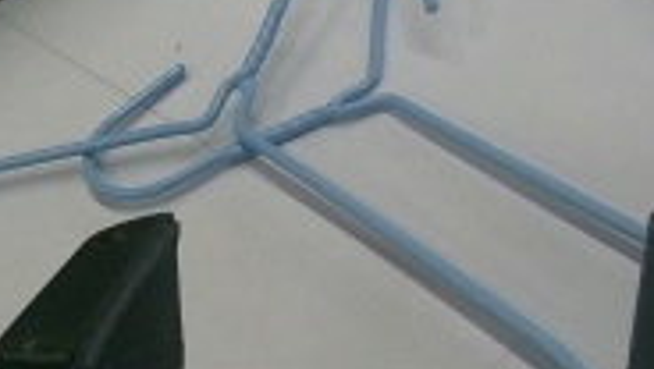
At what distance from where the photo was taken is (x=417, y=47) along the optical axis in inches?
10.29

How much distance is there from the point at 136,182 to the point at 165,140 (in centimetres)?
1.9

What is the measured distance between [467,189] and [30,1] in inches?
9.05

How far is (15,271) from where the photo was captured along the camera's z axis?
0.241 meters

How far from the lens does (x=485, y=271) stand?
19.7 centimetres

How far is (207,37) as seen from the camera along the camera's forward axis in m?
0.296

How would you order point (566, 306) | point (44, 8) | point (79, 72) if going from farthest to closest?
point (44, 8), point (79, 72), point (566, 306)

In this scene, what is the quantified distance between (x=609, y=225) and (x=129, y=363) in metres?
0.150

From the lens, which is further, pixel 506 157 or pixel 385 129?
pixel 385 129

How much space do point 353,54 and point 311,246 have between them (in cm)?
8.1

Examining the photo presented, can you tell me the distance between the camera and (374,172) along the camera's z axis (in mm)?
230

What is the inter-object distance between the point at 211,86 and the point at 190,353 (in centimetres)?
10.7

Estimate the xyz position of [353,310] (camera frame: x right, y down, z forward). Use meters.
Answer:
(0.007, 0.033, 0.200)

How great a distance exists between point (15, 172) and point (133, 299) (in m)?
0.213

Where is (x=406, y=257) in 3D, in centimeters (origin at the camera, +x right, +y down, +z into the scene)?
(2.2, 2.0, 20.6)

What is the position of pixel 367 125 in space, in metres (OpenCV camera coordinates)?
(0.013, -0.018, 0.243)

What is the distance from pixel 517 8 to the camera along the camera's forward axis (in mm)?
261

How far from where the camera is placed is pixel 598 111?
222 mm

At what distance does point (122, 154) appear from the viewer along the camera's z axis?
26.5 centimetres

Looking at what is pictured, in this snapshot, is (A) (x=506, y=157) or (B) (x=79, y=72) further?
(B) (x=79, y=72)

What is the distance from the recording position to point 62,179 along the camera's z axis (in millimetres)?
264

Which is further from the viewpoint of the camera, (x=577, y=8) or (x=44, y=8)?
(x=44, y=8)

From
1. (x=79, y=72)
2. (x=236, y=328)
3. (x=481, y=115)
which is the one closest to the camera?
(x=236, y=328)
